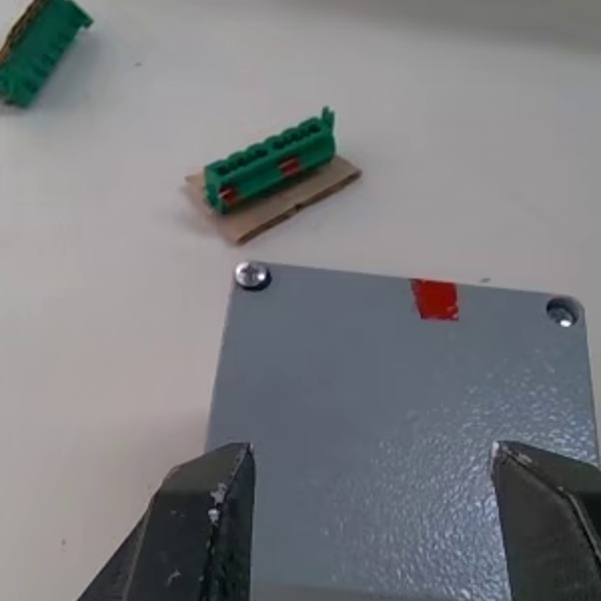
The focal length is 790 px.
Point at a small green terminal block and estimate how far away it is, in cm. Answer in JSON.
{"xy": [251, 175], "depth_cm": 22.7}
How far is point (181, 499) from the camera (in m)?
0.077
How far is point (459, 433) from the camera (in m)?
0.148
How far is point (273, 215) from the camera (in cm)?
23.2
